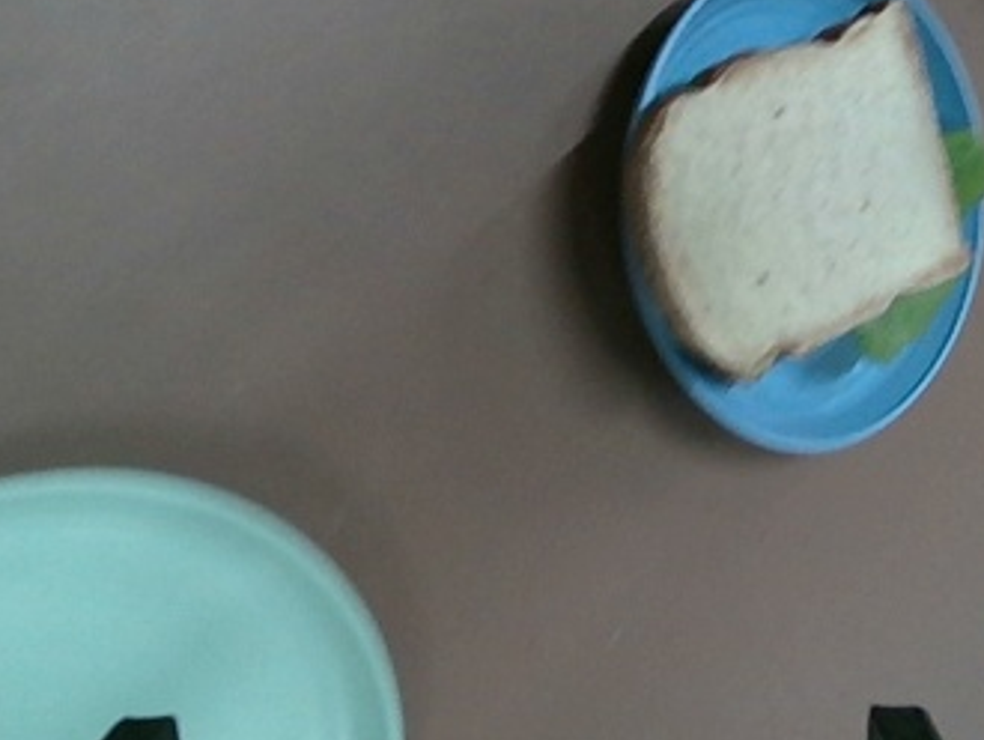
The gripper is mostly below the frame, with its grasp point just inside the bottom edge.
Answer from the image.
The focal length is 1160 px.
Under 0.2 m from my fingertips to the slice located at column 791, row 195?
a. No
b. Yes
a.
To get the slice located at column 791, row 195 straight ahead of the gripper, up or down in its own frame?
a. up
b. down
a.
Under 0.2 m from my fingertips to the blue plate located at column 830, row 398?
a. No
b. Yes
a.
